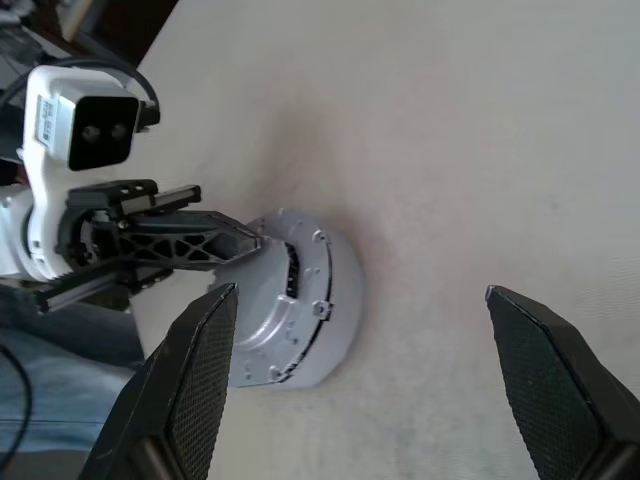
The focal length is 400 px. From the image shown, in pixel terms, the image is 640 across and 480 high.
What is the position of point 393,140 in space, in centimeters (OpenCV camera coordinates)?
(4.4, -5.6, 22.0)

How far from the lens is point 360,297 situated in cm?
19.1

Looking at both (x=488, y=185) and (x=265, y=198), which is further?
(x=265, y=198)

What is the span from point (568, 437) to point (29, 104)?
23.4cm

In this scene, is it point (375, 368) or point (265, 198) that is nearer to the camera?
point (375, 368)

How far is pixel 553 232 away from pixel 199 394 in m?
0.14

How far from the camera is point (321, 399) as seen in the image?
0.629ft

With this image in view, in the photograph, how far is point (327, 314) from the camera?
6.65 inches

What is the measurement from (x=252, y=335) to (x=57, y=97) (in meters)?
0.14

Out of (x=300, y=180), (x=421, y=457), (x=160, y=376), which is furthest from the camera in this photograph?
(x=300, y=180)

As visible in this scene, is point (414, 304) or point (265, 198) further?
point (265, 198)

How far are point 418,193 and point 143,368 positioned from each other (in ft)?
0.52

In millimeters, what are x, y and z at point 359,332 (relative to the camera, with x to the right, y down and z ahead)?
(21, 45, 191)

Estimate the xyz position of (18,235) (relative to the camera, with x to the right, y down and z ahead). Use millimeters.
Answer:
(-154, -2, 201)

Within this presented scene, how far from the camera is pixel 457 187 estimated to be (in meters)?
0.18

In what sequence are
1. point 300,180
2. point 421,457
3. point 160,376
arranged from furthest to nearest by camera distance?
1. point 300,180
2. point 421,457
3. point 160,376

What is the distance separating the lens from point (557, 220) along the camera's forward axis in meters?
0.15

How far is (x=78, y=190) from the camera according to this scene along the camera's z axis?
19.1 centimetres

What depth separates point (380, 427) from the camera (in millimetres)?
171

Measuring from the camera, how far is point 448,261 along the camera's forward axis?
0.18 metres

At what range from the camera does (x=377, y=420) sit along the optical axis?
17.2 cm

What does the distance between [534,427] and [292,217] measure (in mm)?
145

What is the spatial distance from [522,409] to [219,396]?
6.4cm
